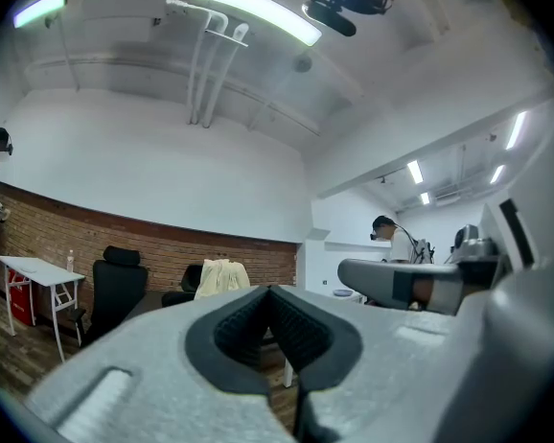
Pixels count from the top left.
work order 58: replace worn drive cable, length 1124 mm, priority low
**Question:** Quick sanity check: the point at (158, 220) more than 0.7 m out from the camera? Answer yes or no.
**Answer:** yes

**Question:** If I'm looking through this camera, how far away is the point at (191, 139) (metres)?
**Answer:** 1.46 m

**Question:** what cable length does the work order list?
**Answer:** it lists a length of 1124 mm.

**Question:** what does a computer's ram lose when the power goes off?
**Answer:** the data stored in it

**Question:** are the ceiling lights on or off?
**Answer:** the ceiling lights are on.

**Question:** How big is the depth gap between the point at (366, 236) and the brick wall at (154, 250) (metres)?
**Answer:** 2.07 m

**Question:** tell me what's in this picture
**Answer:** it's a wide-angle view over a grey gripper into a workspace with chairs, a white table, a partly brick wall and a person off to the right.

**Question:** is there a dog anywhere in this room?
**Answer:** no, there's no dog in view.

